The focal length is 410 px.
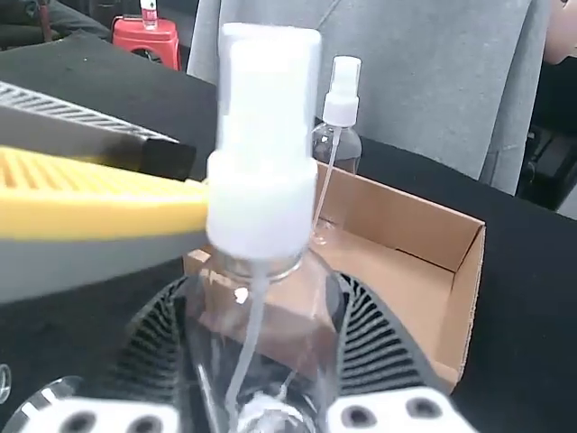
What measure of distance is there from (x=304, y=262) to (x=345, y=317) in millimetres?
17

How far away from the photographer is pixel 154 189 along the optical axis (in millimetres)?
81

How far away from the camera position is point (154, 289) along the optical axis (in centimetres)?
27.4

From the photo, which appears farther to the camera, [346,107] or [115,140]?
[346,107]

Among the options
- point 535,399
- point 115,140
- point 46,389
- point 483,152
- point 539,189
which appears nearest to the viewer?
point 115,140

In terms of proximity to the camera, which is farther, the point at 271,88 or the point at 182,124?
the point at 182,124

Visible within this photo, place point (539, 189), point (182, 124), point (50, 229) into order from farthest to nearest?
point (539, 189) > point (182, 124) > point (50, 229)

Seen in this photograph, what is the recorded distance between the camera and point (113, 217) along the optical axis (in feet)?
0.234

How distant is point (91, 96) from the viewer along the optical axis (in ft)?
1.592

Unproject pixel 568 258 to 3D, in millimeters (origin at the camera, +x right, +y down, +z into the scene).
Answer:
(247, 41, 355)

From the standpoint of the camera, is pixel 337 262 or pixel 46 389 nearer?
pixel 46 389

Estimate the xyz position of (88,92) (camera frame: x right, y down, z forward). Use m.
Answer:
(-0.234, -0.142, 0.491)

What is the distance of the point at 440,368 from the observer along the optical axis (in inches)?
7.72

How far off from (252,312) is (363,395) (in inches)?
1.17

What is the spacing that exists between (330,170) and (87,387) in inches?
9.17

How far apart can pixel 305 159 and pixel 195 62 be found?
65.9 cm

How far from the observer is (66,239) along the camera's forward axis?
6.7cm

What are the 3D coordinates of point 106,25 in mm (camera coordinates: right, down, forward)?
(-869, -911, 2012)

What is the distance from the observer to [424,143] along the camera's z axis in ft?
1.932

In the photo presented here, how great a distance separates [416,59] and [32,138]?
0.531 metres

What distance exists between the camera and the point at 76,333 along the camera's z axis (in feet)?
0.797

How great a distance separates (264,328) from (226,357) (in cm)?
1.1

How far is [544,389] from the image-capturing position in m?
0.250
